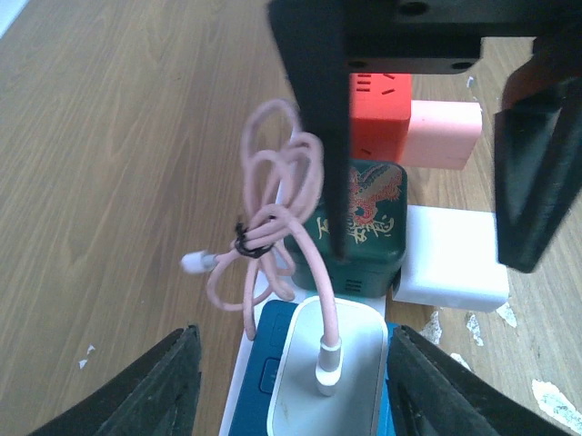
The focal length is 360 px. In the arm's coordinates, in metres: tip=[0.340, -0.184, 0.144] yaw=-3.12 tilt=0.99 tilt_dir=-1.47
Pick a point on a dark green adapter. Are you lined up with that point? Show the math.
Dark green adapter: pixel (378, 183)
Going straight down, the gripper lands at: (293, 351)
Offset right in the image: about 0.037 m
Offset up in the image: about 0.085 m
Image right, in the arm's axes = (cos(yaw), sin(yaw)) = (cos(-3.12), sin(-3.12)) = (-1.000, -0.022)
Image up, in the arm's axes = (-sin(yaw), cos(yaw)) = (0.022, -1.000)
Move = offset right * image right + offset up * image up = 0.037 * (-1.000, -0.022) + 0.085 * (0.022, -1.000) = (-0.035, -0.086) m
Target = tip + move = (0.340, -0.184) + (-0.035, -0.086) = (0.305, -0.270) m
Length of the move = sqrt((-0.035)^2 + (-0.086)^2) = 0.093 m
Lined up (within 0.02 m)? 0.093 >= 0.02, so no
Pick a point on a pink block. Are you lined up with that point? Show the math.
Pink block: pixel (446, 127)
Going straight down, the gripper lands at: (293, 351)
Offset right in the image: about 0.084 m
Offset up in the image: about 0.133 m
Image right, in the arm's axes = (cos(yaw), sin(yaw)) = (cos(-3.12), sin(-3.12)) = (-1.000, -0.022)
Image up, in the arm's axes = (-sin(yaw), cos(yaw)) = (0.022, -1.000)
Move = offset right * image right + offset up * image up = 0.084 * (-1.000, -0.022) + 0.133 * (0.022, -1.000) = (-0.081, -0.135) m
Target = tip + move = (0.340, -0.184) + (-0.081, -0.135) = (0.259, -0.319) m
Length of the move = sqrt((-0.081)^2 + (-0.135)^2) = 0.157 m
Lined up (within 0.02 m)? 0.157 >= 0.02, so no
